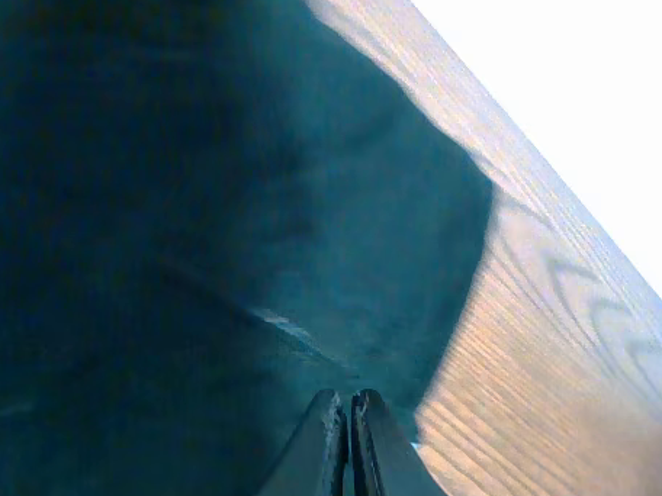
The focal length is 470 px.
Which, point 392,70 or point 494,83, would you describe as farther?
point 494,83

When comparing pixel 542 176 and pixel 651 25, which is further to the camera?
pixel 542 176

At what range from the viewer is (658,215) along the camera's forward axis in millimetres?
487

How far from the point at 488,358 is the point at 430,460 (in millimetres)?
104

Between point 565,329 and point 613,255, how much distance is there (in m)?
0.14

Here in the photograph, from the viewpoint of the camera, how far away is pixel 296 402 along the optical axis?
26.9 centimetres

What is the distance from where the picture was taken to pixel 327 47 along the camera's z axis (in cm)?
33.8

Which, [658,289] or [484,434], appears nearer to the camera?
[484,434]

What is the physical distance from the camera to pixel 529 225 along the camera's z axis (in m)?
0.47

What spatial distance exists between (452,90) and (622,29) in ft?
0.45

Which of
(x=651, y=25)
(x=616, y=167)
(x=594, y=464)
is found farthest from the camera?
(x=594, y=464)

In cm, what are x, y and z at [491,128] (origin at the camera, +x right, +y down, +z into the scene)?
(15.5, -11.5, 44.7)

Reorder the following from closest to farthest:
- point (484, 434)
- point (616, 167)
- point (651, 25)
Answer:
point (651, 25), point (484, 434), point (616, 167)

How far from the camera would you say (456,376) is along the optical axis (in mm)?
391

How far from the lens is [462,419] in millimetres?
391

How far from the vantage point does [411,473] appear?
60 millimetres

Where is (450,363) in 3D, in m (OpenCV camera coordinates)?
(0.100, 0.096, 0.389)

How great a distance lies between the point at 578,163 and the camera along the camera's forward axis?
1.555ft

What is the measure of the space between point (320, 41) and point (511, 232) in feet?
0.83

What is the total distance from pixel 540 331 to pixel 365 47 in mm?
319

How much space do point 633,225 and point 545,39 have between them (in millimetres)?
266

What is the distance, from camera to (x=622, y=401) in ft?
1.79

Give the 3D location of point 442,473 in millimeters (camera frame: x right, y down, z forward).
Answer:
(89, 181, 373)
